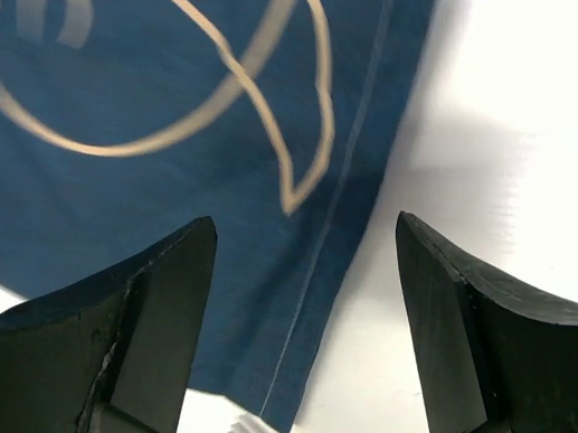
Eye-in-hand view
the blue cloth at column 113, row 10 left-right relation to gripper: left
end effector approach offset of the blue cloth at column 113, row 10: 11.4 cm
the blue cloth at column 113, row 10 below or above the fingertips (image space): above
